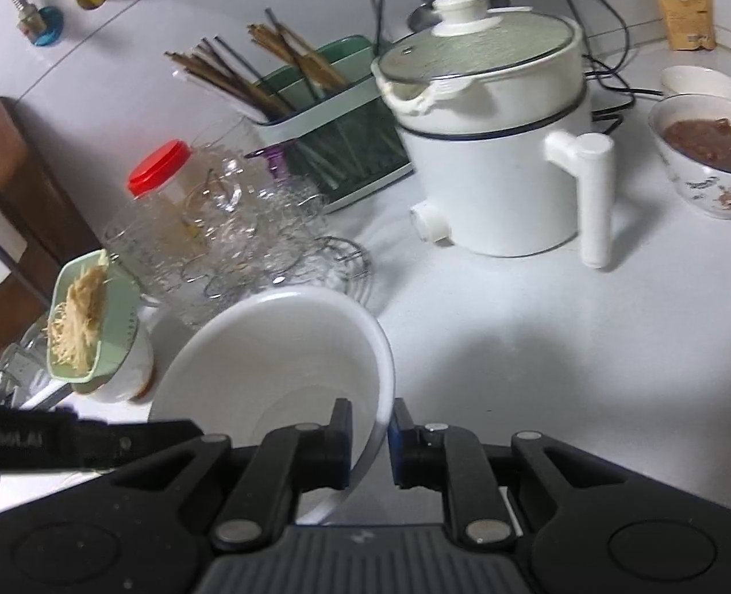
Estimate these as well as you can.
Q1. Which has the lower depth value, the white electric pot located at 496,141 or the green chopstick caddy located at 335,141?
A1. The white electric pot

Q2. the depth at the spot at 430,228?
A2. 38.0 cm

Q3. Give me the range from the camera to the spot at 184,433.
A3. 13.8 cm

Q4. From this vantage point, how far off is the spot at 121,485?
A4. 6.6 cm

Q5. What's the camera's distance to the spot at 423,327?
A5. 35.9 cm

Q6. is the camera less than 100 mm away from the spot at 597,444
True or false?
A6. False

